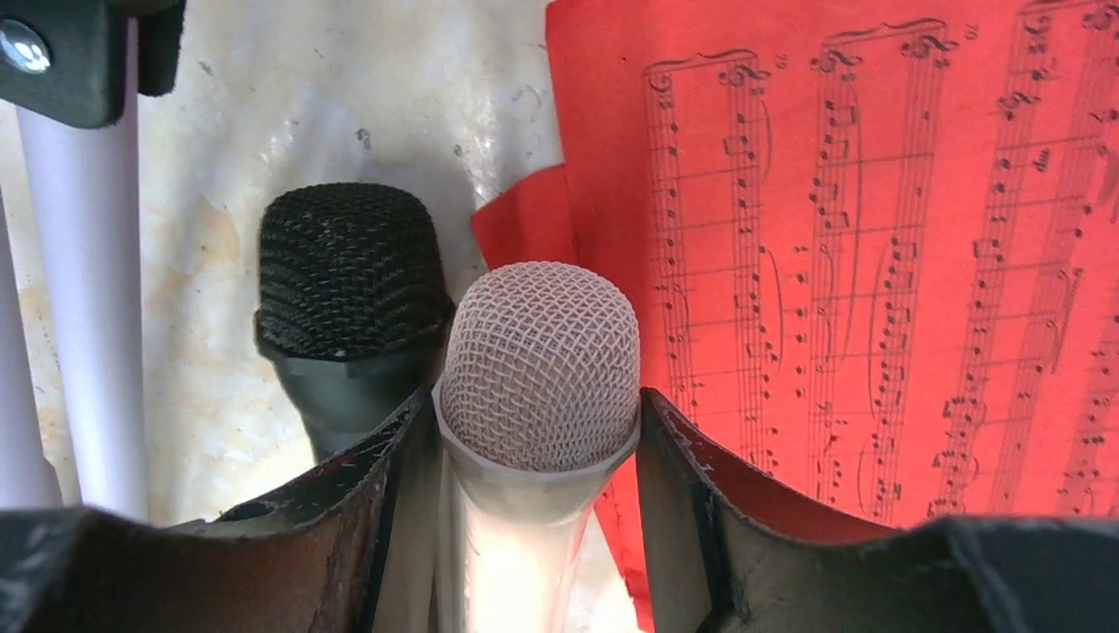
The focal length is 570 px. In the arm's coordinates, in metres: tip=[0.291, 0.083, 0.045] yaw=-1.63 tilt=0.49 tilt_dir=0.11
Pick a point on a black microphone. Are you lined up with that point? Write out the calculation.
Black microphone: at (351, 319)
Where the gripper would land: (544, 399)
Error right in the image ≈ -0.043 m
Error up in the image ≈ 0.027 m
Image right, in the arm's axes = (cos(yaw), sin(yaw)) = (cos(-1.63), sin(-1.63)) = (-0.059, -0.998)
Image up, in the arm's axes = (-sin(yaw), cos(yaw)) = (0.998, -0.059)
Move = error right × image right + error up × image up = -0.043 × (-0.059, -0.998) + 0.027 × (0.998, -0.059) = (0.029, 0.041) m
Target = tip + move = (0.291, 0.083) + (0.029, 0.041) = (0.320, 0.124) m
Length of the move = √(0.029² + 0.041²) = 0.050 m
Lined up (within 0.02 m)? 0.050 ≥ 0.02, so no
